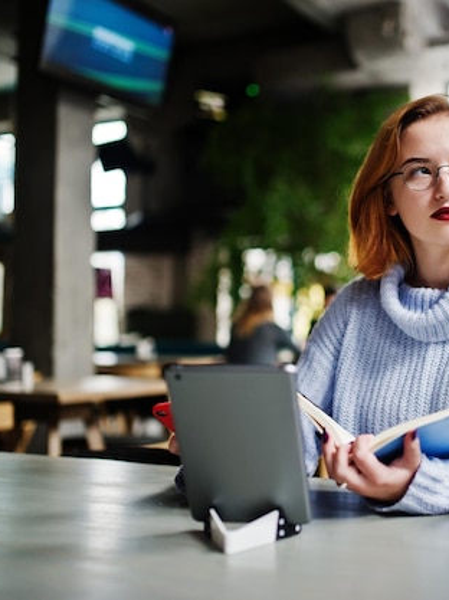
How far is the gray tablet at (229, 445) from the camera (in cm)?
98.3
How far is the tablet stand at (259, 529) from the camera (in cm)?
96.1
